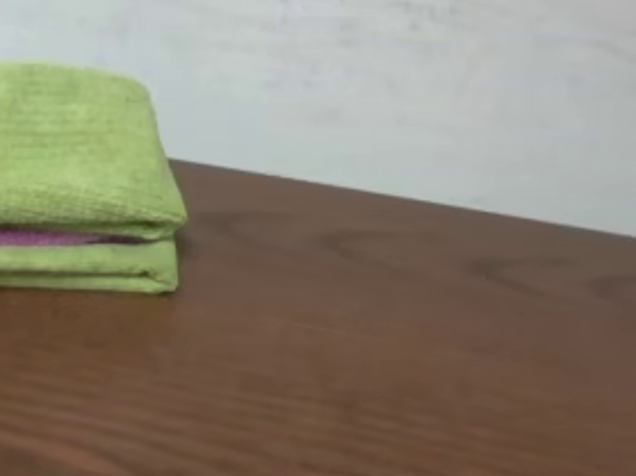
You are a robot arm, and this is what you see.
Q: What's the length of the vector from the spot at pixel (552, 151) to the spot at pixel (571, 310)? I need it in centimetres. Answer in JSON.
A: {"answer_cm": 17.7}
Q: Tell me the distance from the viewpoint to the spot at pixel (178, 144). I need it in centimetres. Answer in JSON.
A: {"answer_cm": 64.0}
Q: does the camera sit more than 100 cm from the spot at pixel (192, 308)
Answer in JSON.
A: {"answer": false}
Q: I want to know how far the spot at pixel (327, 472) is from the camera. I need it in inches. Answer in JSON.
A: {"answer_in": 13.2}
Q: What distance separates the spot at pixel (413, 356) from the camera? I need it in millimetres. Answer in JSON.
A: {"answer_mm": 430}
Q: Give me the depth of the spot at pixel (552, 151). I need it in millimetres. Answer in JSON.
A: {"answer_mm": 644}
